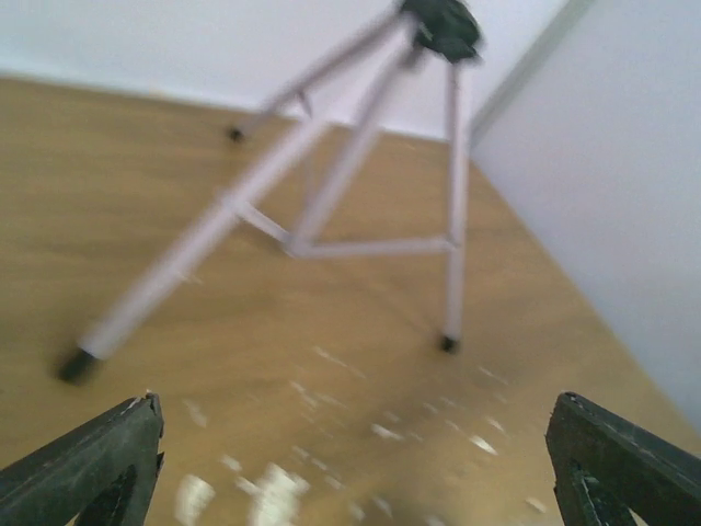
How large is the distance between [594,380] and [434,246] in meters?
0.379

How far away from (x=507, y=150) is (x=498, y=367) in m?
0.523

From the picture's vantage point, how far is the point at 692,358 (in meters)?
0.658

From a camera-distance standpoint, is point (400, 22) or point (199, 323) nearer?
point (400, 22)

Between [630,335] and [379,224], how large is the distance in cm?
47.9

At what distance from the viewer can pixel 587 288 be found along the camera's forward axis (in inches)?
29.17

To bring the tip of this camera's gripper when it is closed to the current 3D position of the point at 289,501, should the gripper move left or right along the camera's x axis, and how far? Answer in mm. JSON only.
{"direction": "left", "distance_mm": 42}

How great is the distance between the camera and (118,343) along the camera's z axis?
1.011 feet

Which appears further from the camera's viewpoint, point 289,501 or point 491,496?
point 491,496

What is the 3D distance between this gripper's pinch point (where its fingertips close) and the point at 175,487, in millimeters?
232

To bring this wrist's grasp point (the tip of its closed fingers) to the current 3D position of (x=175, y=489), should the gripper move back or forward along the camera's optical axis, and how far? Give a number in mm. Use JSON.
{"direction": "forward", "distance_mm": 174}

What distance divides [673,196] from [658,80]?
18.2 cm

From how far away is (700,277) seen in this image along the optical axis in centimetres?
64.2

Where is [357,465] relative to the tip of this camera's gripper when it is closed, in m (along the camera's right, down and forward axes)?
(0.006, 0.122, 0.244)

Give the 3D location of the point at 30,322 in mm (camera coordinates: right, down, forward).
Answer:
(-216, 37, 289)

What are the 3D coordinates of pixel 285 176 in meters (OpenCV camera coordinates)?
(-0.078, -0.111, 0.529)

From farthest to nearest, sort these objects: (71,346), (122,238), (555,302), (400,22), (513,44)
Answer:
(513,44) > (555,302) > (122,238) > (71,346) > (400,22)

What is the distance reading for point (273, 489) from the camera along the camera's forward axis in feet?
0.978

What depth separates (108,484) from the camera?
0.251 feet

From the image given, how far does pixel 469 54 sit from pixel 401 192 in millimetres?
387

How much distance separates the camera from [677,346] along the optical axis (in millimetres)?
671

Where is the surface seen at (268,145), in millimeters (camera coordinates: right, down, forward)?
(-103, -158, 553)

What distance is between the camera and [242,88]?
0.577 meters

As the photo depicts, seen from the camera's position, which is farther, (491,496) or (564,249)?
(564,249)

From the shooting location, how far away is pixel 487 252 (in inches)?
25.88

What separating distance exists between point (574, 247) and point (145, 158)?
0.710 m

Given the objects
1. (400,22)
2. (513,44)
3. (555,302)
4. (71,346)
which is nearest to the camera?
(400,22)
